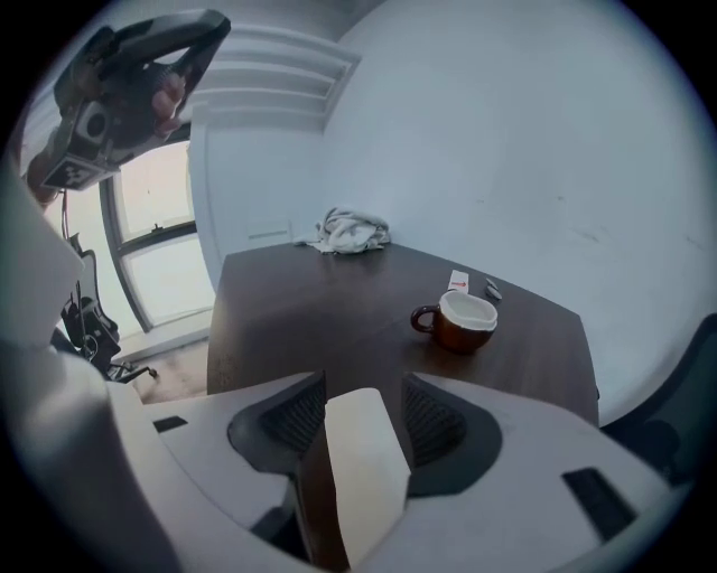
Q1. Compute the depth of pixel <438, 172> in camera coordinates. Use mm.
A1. 645 millimeters.

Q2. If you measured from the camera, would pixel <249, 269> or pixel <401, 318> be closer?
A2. Pixel <401, 318>.

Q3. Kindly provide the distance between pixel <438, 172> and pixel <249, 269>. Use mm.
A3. 902 millimeters.

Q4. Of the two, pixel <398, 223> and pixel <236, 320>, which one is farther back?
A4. Pixel <398, 223>.

